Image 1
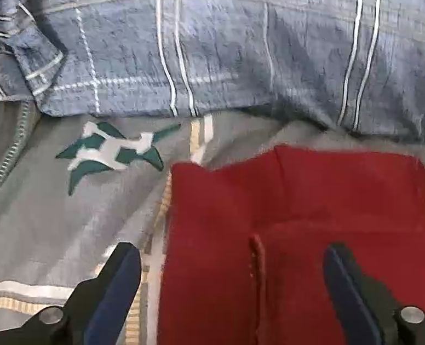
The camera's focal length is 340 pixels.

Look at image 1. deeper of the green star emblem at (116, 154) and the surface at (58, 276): The green star emblem at (116, 154)
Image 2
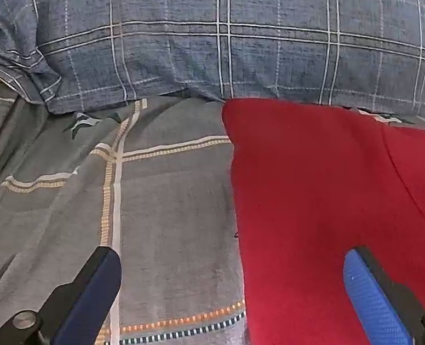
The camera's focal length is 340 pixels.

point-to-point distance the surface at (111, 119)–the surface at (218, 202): 0.184 m
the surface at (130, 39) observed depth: 0.421 m
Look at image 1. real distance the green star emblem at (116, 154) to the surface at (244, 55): 0.115 m
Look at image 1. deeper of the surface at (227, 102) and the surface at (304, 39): The surface at (227, 102)
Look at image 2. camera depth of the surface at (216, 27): 0.424 m
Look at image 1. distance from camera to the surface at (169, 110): 0.271 m
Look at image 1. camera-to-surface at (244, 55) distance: 0.232 m
